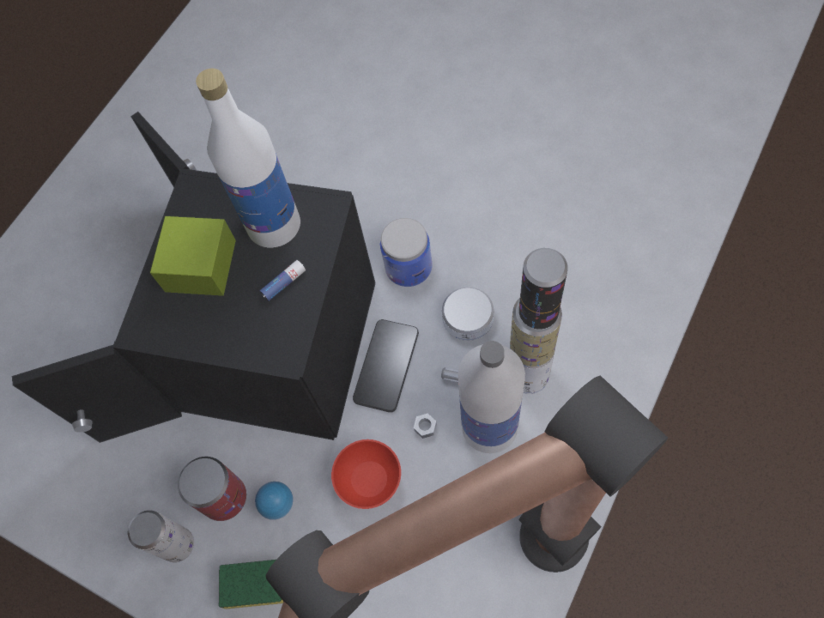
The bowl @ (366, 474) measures 0.3ft across.
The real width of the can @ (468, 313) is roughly 0.3ft.
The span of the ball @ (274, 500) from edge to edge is 0.2ft.
